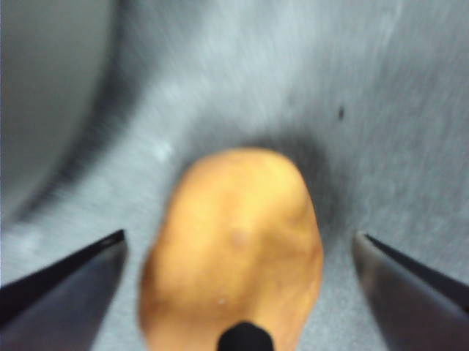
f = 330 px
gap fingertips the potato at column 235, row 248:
3.5 centimeters.
